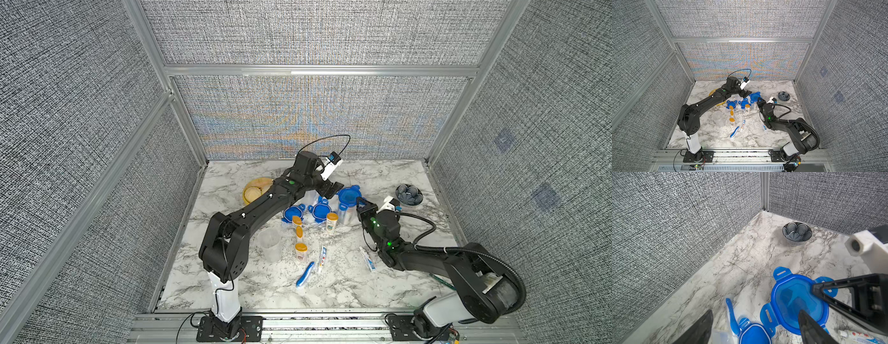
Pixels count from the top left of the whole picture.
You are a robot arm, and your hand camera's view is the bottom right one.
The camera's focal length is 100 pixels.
- Is the distance from the camera to the spot at pixel <711, 190> smaller than the distance from the camera to the toothbrush @ <731, 315>? (yes/no)
- no
- Tell me the distance from the camera to the loose blue lid @ <753, 334>. Answer in centimetres. No need to be exact. Write numbers in words.
- twenty-six centimetres
- how far apart the blue clip lid @ <799, 303> and the loose blue lid @ <753, 334>
Answer in centimetres. No need to be exact. Write numbers in words.
- eighteen centimetres
- The blue clip lid @ <799, 303> vs the spot at pixel <641, 272>: is the first one nearer the camera? (yes/no)
- yes
- Are the camera and the spot at pixel <772, 297> less than 7 centimetres apart? (yes/no)
- no
- Distance from the toothbrush @ <731, 315> to the spot at pixel <641, 272> (centimetres)? No need to be exact. Write numbers in words.
- thirty centimetres
- Need to know the nearer one: the spot at pixel <718, 213> or the spot at pixel <770, 288>.
- the spot at pixel <770, 288>
- The spot at pixel <760, 205> — depth (centimetres)? No need to be exact. Write numbers in words.
- sixty-two centimetres
